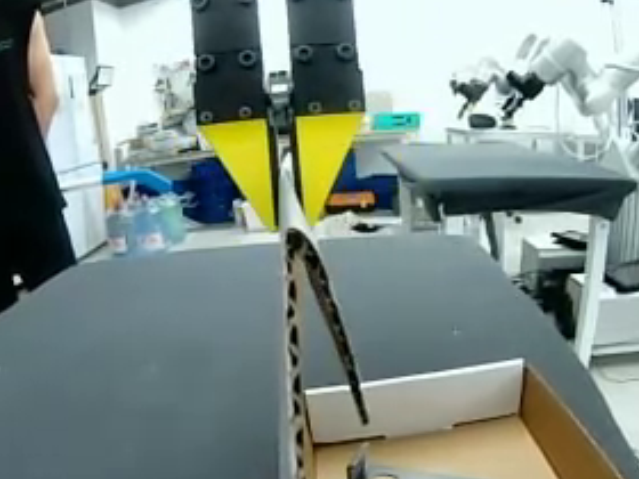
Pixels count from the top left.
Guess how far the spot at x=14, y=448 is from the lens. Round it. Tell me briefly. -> Roughly 0.3 meters.
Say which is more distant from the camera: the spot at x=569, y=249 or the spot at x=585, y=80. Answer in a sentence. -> It would be the spot at x=569, y=249.
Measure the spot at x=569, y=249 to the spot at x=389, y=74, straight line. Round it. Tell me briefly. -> Just about 3.1 meters.
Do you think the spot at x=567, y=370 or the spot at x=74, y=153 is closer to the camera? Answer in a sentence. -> The nearer one is the spot at x=567, y=370.
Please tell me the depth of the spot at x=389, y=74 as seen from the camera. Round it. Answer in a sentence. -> It's about 4.6 meters away.
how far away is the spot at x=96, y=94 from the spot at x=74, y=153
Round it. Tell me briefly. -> Close to 0.7 meters.
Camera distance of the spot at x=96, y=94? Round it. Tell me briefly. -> Approximately 4.2 meters.
